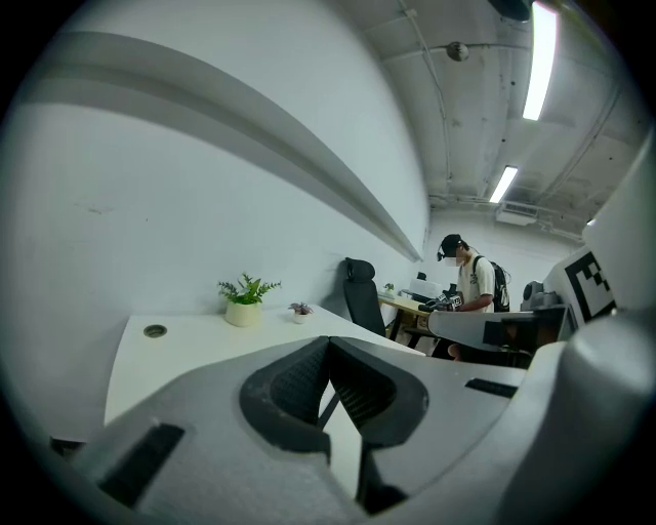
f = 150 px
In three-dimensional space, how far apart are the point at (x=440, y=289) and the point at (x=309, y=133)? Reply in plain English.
In the real scene, the point at (x=440, y=289) and the point at (x=309, y=133) are separated by 2.80 meters, point to point.
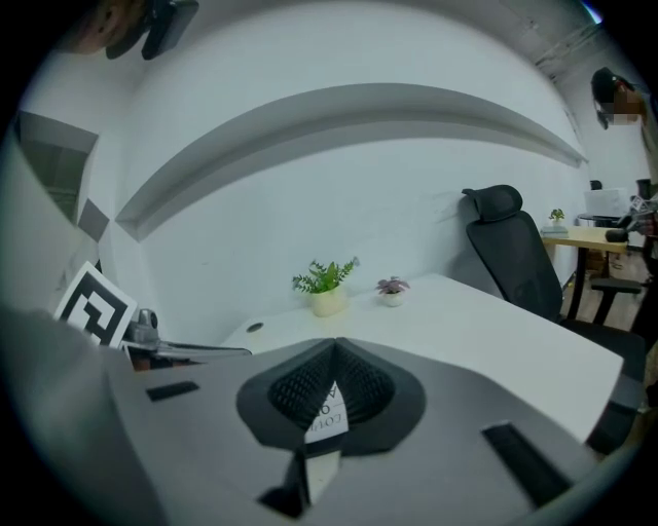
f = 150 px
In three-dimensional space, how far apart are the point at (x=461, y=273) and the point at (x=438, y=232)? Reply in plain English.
In the real scene, the point at (x=461, y=273) and the point at (x=438, y=232) are separated by 0.23 meters, point to point.
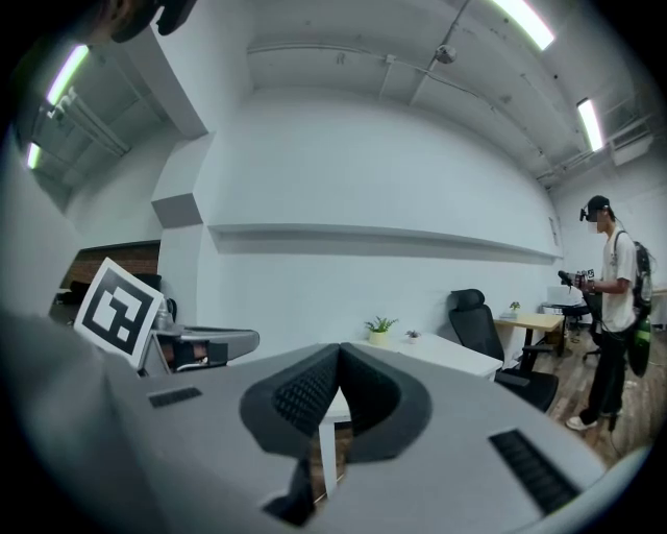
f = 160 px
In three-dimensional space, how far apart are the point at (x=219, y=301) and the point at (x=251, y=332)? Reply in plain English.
In the real scene, the point at (x=219, y=301) and the point at (x=251, y=332) are separated by 1.02 meters, point to point.
